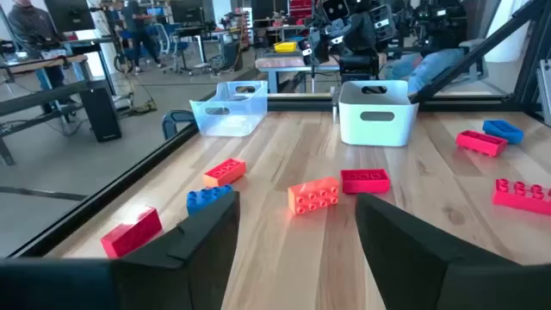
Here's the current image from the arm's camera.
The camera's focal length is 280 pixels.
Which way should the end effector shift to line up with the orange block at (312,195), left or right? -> right
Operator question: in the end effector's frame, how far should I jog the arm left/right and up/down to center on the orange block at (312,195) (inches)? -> right 1.3, down 4.4
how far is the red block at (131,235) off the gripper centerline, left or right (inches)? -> left 6.9
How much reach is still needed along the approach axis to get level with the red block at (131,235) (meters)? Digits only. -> 0.166
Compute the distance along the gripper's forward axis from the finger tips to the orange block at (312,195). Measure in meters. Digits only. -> 0.222
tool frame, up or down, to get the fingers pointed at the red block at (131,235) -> down
